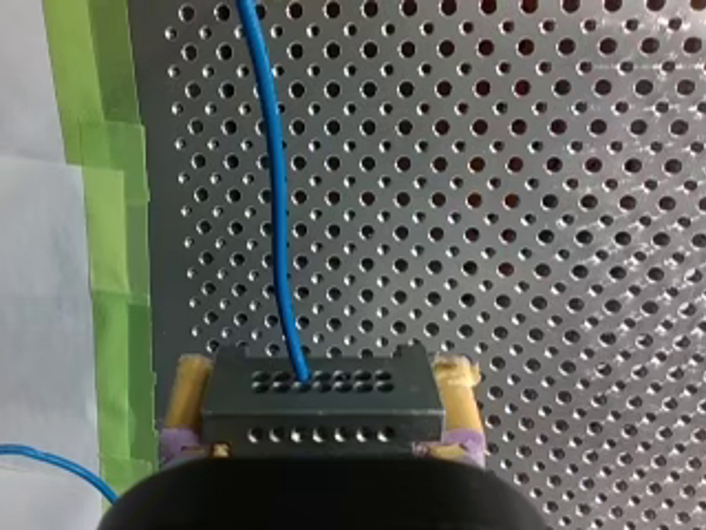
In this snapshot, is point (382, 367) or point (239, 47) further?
point (239, 47)

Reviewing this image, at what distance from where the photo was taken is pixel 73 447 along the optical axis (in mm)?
468

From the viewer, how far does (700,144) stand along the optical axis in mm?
360

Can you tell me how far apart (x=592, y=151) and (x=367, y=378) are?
0.934 feet

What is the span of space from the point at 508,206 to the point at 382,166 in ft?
0.243

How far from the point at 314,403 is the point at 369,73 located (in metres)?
0.282

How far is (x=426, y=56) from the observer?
35.8 centimetres

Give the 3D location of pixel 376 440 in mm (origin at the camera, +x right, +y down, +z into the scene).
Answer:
(4, 30, 112)

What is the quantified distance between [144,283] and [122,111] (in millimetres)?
107

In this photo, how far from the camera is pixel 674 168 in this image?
0.366m

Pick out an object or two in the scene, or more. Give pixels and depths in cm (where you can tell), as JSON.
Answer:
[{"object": "black connector", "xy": [325, 403], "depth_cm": 11.3}, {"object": "blue cable", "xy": [279, 199]}]

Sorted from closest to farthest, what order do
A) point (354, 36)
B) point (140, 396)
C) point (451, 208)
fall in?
point (354, 36), point (451, 208), point (140, 396)

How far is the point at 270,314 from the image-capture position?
416 millimetres

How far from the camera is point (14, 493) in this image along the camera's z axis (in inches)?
19.41

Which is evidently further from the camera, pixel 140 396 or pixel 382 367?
pixel 140 396

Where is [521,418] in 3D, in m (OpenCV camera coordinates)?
(0.105, 0.096, 0.419)

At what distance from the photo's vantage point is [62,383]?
45.3 cm

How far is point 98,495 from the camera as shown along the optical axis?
48.0 centimetres
